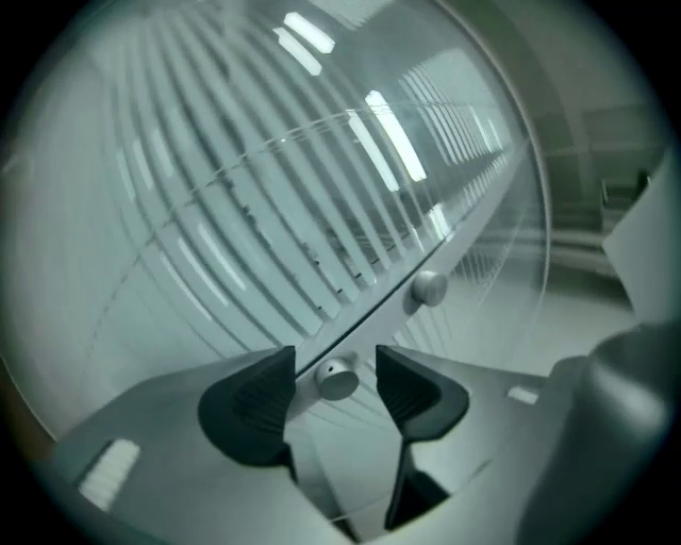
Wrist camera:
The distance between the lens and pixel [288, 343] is 5.1 inches.
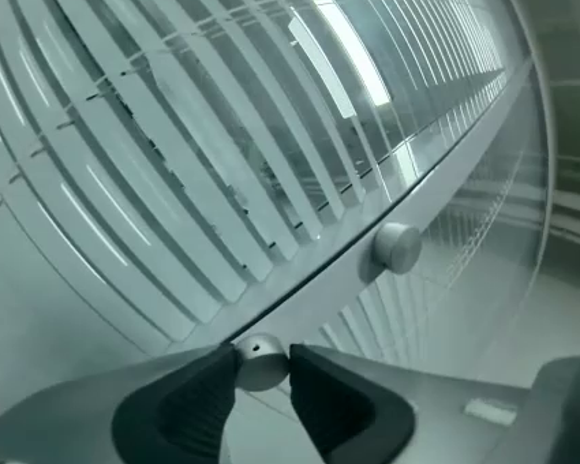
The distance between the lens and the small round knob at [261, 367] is 4.1 inches.
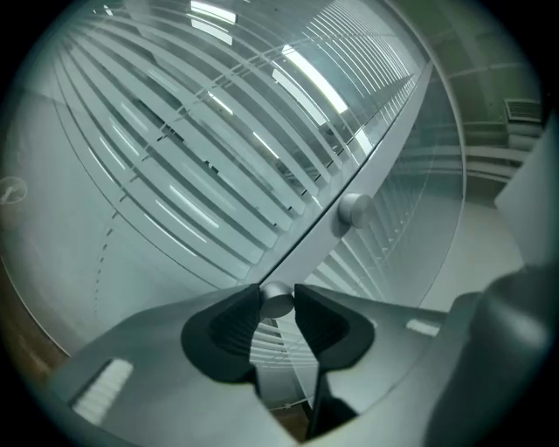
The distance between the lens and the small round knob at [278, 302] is 4.0 inches.
